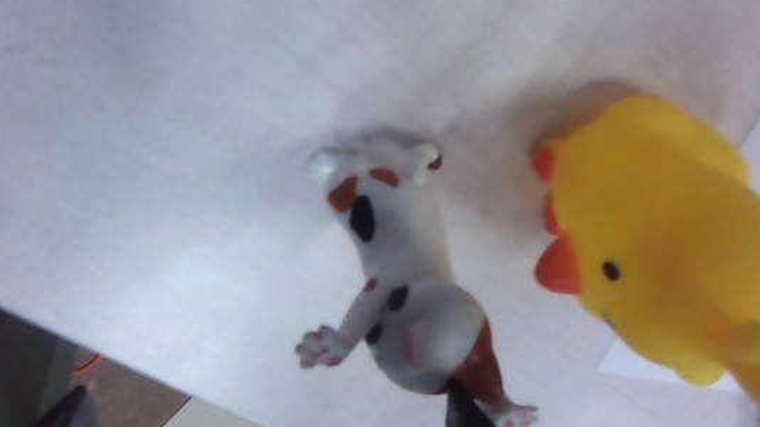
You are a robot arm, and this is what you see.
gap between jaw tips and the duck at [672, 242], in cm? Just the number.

6.8

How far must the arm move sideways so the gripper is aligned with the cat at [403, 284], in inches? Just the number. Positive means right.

0.8

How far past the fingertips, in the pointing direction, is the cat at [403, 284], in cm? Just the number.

1.6

